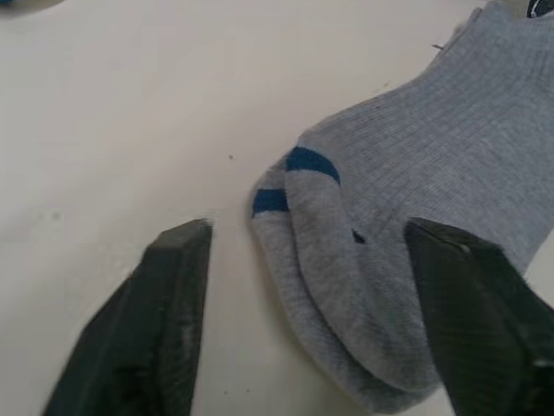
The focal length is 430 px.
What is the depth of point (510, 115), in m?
0.175
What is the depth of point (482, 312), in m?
0.066
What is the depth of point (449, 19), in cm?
21.2
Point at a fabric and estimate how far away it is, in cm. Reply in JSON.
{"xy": [492, 143], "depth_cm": 16.3}
